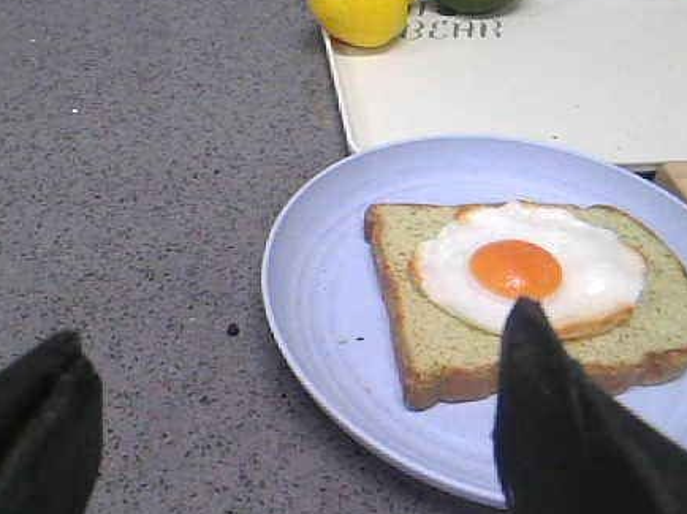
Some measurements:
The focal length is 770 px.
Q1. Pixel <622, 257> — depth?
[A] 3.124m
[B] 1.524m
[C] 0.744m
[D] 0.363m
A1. D

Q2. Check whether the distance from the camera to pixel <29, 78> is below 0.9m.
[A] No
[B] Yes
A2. B

